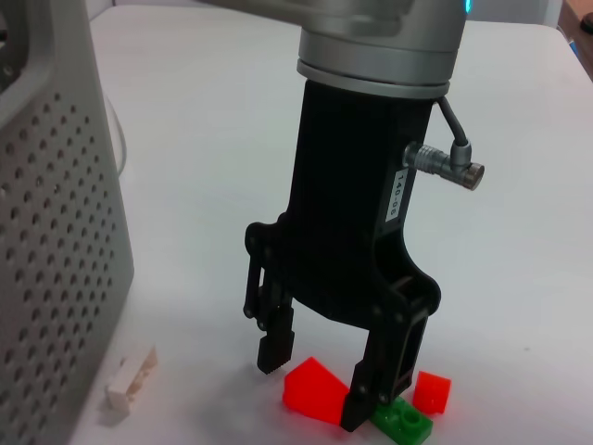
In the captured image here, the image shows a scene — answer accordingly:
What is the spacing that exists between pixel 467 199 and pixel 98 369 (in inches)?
10.97

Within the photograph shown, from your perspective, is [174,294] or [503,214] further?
[503,214]

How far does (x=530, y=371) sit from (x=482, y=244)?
10.4 cm

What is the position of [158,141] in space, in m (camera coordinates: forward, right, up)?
(0.489, -0.113, 0.074)

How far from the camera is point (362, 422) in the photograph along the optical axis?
254 millimetres

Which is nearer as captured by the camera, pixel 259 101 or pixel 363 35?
pixel 363 35

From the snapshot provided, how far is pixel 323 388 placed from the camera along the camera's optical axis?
27.0 cm

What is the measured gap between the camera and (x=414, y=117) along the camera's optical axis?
201mm

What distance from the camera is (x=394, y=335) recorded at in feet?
0.716

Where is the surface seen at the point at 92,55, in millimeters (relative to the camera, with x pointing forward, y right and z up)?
(260, -90, 78)

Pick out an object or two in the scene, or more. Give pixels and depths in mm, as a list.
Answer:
- red block (310,392): 270 mm

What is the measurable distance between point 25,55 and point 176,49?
0.376 metres

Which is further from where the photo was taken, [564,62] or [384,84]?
[564,62]

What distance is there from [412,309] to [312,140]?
74 mm

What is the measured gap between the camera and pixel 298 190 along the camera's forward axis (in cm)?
22.2

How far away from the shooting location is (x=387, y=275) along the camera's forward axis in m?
0.224

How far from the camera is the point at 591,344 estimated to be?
31.1 centimetres

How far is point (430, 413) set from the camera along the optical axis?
0.908ft
